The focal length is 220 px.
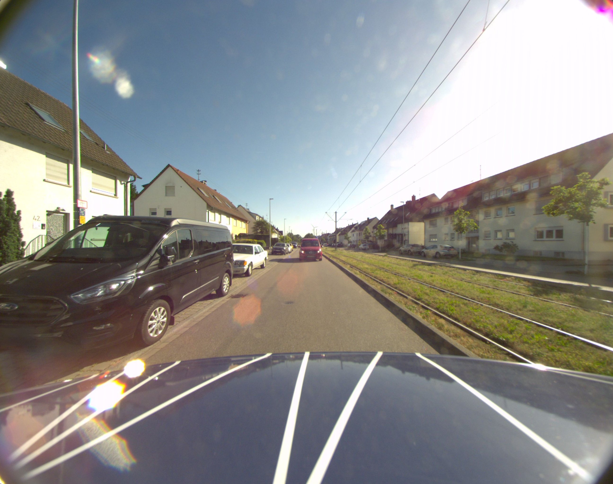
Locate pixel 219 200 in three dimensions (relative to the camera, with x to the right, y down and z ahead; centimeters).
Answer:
(-1337, -659, 3274)

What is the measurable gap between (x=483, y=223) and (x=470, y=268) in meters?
18.8

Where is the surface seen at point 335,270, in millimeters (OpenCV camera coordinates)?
(1639, 1534, 12661)

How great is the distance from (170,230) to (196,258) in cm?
92

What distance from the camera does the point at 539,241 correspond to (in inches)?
841

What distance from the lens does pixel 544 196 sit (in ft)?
66.0

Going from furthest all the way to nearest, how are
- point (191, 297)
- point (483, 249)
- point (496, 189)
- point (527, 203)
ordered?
point (483, 249) → point (496, 189) → point (527, 203) → point (191, 297)

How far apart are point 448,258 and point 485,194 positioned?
1323 cm

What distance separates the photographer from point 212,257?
530 centimetres

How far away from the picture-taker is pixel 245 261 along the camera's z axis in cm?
947

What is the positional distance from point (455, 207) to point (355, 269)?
96.5ft

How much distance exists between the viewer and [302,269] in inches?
509

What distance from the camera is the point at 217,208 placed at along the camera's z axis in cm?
2737

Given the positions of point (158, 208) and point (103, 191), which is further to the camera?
point (158, 208)

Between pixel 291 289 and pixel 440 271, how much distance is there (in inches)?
373

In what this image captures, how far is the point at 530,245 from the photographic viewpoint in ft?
72.7

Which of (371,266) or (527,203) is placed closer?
(371,266)

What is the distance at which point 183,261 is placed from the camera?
4417 mm

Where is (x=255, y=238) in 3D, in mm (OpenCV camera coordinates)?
(-8564, -931, 35149)

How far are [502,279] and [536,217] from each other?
19.5m

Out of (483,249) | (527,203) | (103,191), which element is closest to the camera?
(103,191)

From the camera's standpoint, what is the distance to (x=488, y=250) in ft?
90.3
